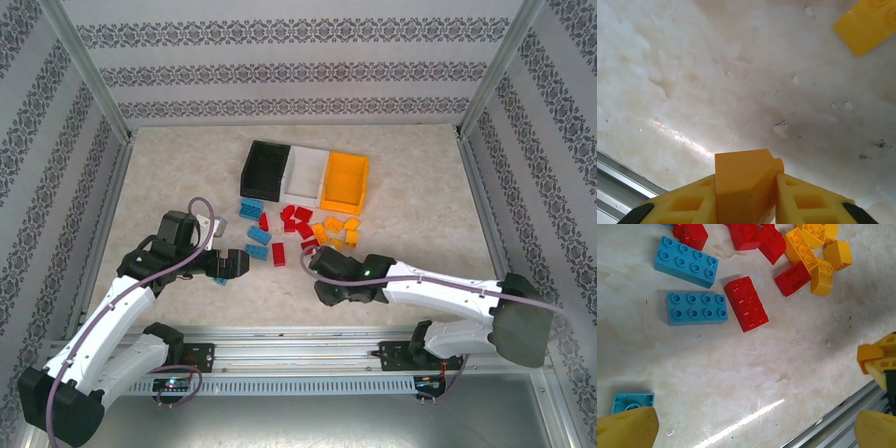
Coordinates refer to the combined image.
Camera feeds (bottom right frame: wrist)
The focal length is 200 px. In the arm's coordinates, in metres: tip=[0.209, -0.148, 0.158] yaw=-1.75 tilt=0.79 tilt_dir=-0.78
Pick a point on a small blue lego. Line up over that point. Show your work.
Small blue lego: pixel (632, 401)
Spot straight below the gripper: (690, 396)
Gap right in the picture ≈ -0.055 m
Gap up in the picture ≈ -0.003 m
Picture right, in the arm's axes = (cos(yaw), sin(yaw)) = (cos(-1.75), sin(-1.75)) = (-0.178, -0.984)
Picture up, in the arm's axes = (-sin(yaw), cos(yaw)) = (0.984, -0.178)
Move = gap right · picture right + gap up · picture up = -0.055 · (-0.178, -0.984) + (-0.003) · (0.984, -0.178) = (0.007, 0.055) m
New position = tip + move = (0.209, -0.148) + (0.007, 0.055) = (0.216, -0.093) m
Distance to move = √(0.007² + 0.055²) = 0.055 m
Lined up before the move (within 0.02 m)? 0.055 ≥ 0.02, so no
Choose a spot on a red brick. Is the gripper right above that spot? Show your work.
Red brick: pixel (745, 303)
Spot straight below the gripper: (690, 396)
Gap right in the picture ≈ 0.055 m
Gap up in the picture ≈ 0.112 m
Picture right, in the arm's axes = (cos(yaw), sin(yaw)) = (cos(-1.75), sin(-1.75)) = (-0.178, -0.984)
Picture up, in the arm's axes = (-sin(yaw), cos(yaw)) = (0.984, -0.178)
Move = gap right · picture right + gap up · picture up = 0.055 · (-0.178, -0.984) + 0.112 · (0.984, -0.178) = (0.100, -0.074) m
New position = tip + move = (0.209, -0.148) + (0.100, -0.074) = (0.309, -0.222) m
Distance to move = √(0.100² + (-0.074)²) = 0.124 m
Lined up (within 0.02 m)? 0.124 ≥ 0.02, so no
